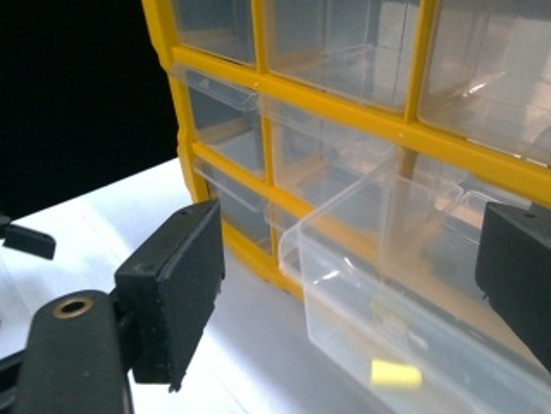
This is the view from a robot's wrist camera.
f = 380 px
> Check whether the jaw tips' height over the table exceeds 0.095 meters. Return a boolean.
true
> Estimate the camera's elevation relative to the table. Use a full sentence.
The lens's height over the table is 0.303 meters.
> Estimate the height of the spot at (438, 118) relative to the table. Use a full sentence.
Relative to the table, the height of the spot at (438, 118) is 0.223 meters.
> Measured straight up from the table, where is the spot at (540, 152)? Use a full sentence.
Relative to the table, the height of the spot at (540, 152) is 0.223 meters.
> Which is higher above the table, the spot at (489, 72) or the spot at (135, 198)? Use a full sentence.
The one that's higher is the spot at (489, 72).
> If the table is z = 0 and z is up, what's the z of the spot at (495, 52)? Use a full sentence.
Measured up from the table, the spot at (495, 52) is at 0.257 meters.
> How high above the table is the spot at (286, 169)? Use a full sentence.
The spot at (286, 169) is 0.143 meters above the table.
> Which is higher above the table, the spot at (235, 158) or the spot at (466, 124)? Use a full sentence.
The one that's higher is the spot at (466, 124).
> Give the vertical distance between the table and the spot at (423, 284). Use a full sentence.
The spot at (423, 284) is 0.129 meters above the table.
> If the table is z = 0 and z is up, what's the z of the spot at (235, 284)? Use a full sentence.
The spot at (235, 284) is 0.000 meters above the table.
